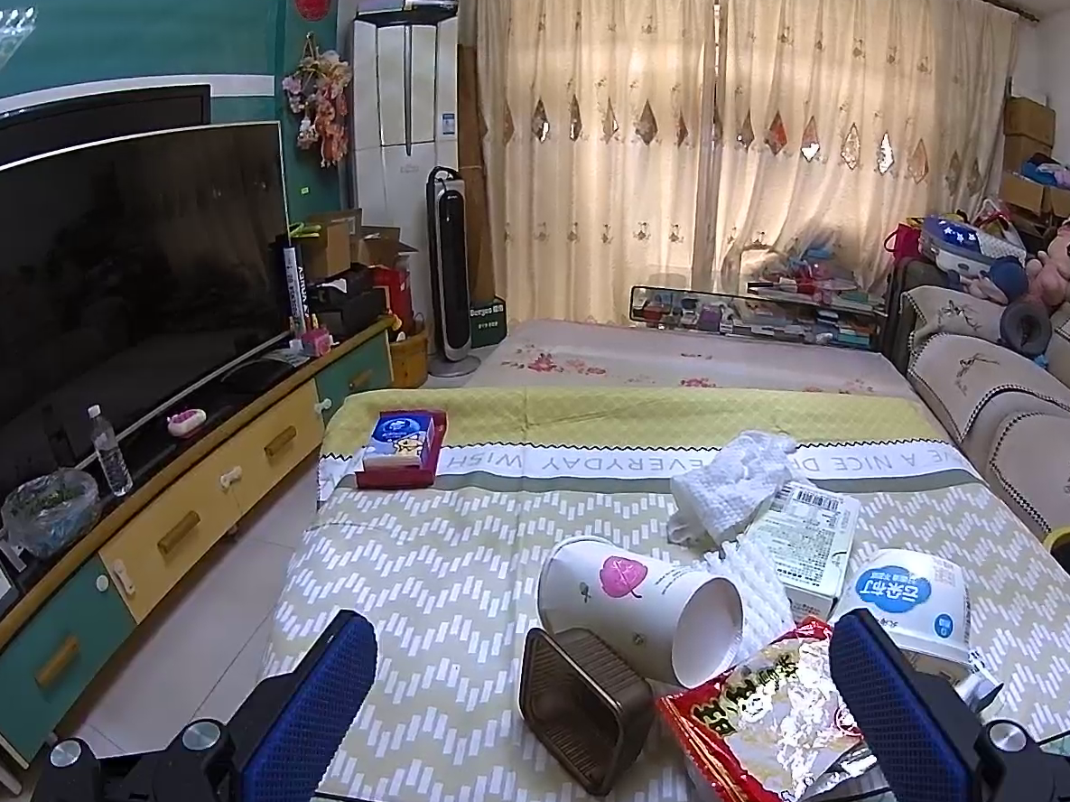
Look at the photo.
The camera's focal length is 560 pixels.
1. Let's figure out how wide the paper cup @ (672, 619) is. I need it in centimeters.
4.9 centimeters
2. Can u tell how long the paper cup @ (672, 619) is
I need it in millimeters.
106 millimeters
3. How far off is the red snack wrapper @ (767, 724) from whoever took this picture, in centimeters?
21.2 centimeters
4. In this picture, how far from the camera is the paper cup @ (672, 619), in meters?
0.232 meters
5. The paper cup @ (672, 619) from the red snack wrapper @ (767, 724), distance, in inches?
2.5 inches
